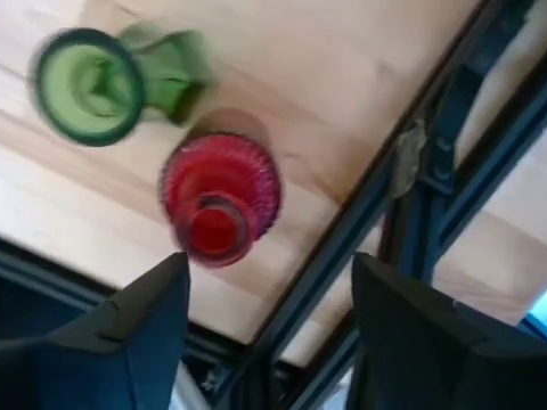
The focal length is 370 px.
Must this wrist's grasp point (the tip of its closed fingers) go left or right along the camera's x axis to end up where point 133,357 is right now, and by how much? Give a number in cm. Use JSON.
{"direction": "left", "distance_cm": 1.7}

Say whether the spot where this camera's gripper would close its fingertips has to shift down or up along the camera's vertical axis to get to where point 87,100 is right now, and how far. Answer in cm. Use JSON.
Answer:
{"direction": "up", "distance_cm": 5.4}

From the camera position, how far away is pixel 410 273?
17.9cm

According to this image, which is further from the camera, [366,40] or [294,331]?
[294,331]

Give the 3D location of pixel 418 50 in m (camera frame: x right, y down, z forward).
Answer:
(0.089, -0.095, 0.234)

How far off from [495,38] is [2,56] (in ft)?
0.972

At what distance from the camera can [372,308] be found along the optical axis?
0.087 m

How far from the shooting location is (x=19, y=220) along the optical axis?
266mm

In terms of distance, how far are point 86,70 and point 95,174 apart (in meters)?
0.155

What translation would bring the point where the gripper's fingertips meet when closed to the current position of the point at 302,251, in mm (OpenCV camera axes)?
(20, 16, 176)

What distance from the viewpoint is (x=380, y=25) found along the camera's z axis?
22.8 centimetres

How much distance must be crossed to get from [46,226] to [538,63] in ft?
1.164

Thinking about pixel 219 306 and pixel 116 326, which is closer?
pixel 116 326

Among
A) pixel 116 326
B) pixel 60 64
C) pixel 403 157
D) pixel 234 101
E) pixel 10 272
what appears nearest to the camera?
pixel 116 326

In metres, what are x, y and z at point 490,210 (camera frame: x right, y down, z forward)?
(0.155, 0.004, 0.277)

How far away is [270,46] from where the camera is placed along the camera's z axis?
22.9cm

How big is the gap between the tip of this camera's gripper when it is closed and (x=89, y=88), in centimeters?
8.7

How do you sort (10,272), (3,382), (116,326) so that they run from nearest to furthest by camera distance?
(3,382), (116,326), (10,272)

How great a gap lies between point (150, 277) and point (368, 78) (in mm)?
207

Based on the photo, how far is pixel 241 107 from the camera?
0.795 feet

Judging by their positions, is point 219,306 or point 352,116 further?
point 219,306

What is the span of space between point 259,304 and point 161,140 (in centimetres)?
15.2

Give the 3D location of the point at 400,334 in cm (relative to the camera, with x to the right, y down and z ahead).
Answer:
(2.5, 2.6, 7.5)

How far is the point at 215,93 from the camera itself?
238mm

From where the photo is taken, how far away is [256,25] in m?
0.224

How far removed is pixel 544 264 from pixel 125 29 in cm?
34.4

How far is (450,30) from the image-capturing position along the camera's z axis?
0.231 meters
